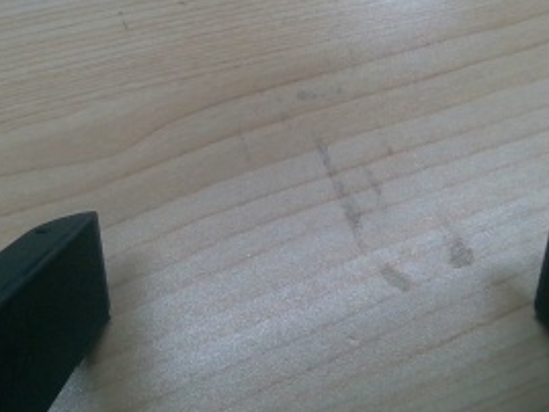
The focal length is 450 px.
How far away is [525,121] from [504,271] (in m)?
0.04

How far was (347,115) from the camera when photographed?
0.401ft

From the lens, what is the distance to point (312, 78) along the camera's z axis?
0.418ft

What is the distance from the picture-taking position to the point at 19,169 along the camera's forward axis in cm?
11.6

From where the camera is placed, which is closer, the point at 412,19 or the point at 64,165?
the point at 64,165

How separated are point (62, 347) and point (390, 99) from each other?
0.328ft

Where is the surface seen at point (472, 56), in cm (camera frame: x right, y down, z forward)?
(5.9, -4.4, 13.1)

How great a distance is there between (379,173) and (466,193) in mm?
22

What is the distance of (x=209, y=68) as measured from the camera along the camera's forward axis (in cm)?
12.9

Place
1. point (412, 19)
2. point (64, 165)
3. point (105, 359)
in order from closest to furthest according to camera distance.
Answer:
point (105, 359) → point (64, 165) → point (412, 19)

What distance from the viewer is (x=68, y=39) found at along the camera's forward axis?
135 mm

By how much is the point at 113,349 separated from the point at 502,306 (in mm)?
87

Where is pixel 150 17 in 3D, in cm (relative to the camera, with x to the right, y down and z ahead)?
(-3.9, -5.9, 13.8)

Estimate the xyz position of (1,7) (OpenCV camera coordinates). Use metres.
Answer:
(-0.087, -0.064, 0.141)

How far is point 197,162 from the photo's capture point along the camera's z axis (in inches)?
4.58

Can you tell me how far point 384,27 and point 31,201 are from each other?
112mm

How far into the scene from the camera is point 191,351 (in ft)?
0.32

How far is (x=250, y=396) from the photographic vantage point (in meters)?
0.09

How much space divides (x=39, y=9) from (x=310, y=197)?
0.11 m

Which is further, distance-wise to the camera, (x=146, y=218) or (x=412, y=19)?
(x=412, y=19)

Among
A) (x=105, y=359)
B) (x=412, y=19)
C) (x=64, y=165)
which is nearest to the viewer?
(x=105, y=359)

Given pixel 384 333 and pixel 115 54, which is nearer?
pixel 384 333

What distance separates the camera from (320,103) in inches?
4.87
